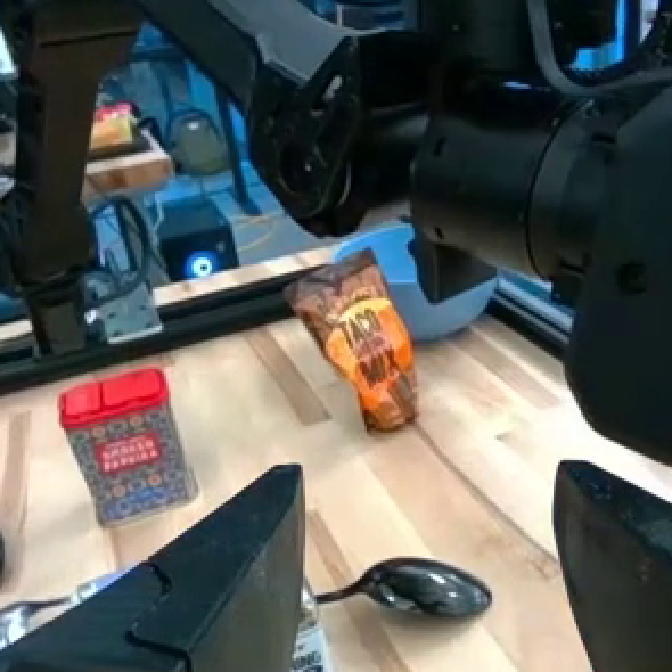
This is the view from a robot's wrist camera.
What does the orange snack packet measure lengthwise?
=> 120mm.
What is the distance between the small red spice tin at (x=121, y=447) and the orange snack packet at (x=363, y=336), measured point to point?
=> 174mm.
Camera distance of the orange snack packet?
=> 513mm.
